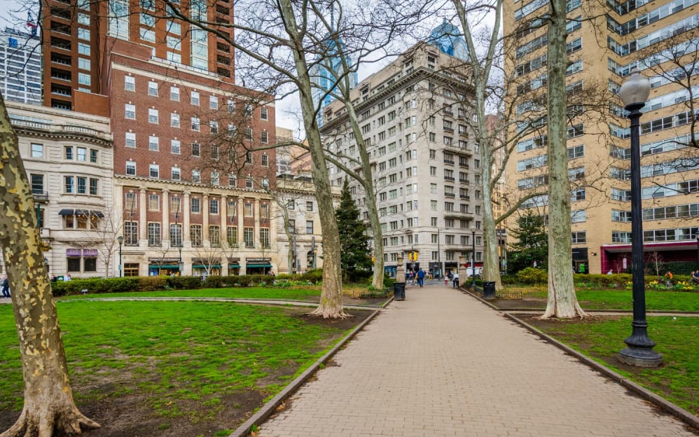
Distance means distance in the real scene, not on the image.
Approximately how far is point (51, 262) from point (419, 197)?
50522mm

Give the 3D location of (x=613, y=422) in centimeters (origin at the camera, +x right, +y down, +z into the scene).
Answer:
(328, 253, 499)

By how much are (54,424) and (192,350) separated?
14.8ft

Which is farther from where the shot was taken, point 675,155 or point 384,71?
point 384,71

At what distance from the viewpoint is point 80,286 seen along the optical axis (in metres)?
27.9

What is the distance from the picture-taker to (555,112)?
1369 cm

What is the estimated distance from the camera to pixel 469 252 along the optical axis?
75.2 m

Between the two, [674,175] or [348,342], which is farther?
[674,175]

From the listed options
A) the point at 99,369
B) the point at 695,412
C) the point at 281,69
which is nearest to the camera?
the point at 695,412

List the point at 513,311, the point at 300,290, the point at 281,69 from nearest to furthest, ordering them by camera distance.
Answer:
the point at 281,69, the point at 513,311, the point at 300,290

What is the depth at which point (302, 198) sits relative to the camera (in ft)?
213

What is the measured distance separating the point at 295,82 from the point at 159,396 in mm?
11016

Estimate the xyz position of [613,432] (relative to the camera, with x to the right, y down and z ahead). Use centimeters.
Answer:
(308, 250, 470)

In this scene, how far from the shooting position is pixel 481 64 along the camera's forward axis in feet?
89.1

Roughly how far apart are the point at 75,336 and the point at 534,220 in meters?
34.4

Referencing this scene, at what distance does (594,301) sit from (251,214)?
157ft

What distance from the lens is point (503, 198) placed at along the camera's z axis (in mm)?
28721

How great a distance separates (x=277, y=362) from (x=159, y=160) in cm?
5045

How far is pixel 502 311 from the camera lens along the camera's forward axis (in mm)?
16282

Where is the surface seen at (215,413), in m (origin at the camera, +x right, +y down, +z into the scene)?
(-1.71, 2.50, 5.29)

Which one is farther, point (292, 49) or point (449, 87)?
point (449, 87)

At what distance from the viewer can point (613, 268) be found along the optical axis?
50.6 m

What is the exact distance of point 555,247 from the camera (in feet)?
44.4
